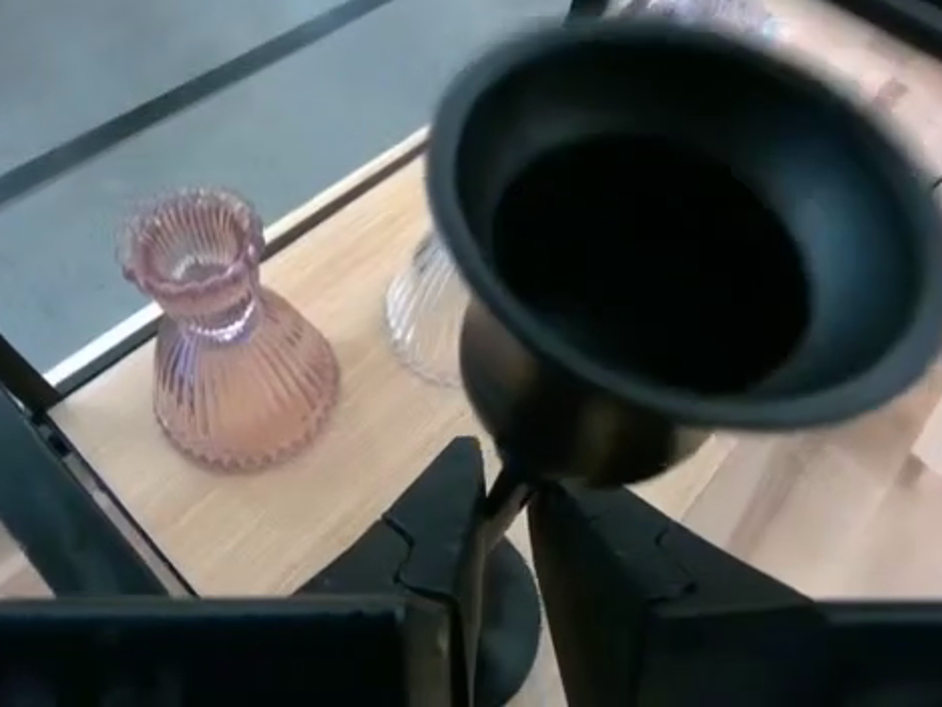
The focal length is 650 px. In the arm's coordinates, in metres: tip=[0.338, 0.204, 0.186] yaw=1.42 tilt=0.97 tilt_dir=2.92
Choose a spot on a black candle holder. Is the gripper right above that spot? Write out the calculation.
Black candle holder: pixel (683, 248)
Going straight down, the gripper lands at: (507, 465)
Gap right in the picture ≈ 0.015 m
Gap up in the picture ≈ 0.009 m
Picture right, in the arm's axes = (cos(yaw), sin(yaw)) = (cos(1.42), sin(1.42)) = (0.150, 0.989)
Picture up, in the arm's axes = (-sin(yaw), cos(yaw)) = (-0.989, 0.150)
Move = gap right × picture right + gap up × picture up = 0.015 × (0.150, 0.989) + 0.009 × (-0.989, 0.150) = (-0.007, 0.016) m
New position = tip + move = (0.338, 0.204) + (-0.007, 0.016) = (0.331, 0.220) m
Distance to move = √((-0.007)² + 0.016²) = 0.017 m
Lined up (within 0.02 m)? 0.017 < 0.02, so yes
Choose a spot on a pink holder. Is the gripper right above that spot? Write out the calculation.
Pink holder: pixel (217, 326)
Going straight down, the gripper lands at: (507, 465)
Gap right in the picture ≈ -0.077 m
Gap up in the picture ≈ 0.079 m
Picture right, in the arm's axes = (cos(yaw), sin(yaw)) = (cos(1.42), sin(1.42)) = (0.150, 0.989)
Picture up, in the arm's axes = (-sin(yaw), cos(yaw)) = (-0.989, 0.150)
Move = gap right × picture right + gap up × picture up = -0.077 × (0.150, 0.989) + 0.079 × (-0.989, 0.150) = (-0.090, -0.064) m
New position = tip + move = (0.338, 0.204) + (-0.090, -0.064) = (0.248, 0.140) m
Distance to move = √((-0.090)² + (-0.064)²) = 0.110 m
Lined up (within 0.02 m)? 0.110 ≥ 0.02, so no
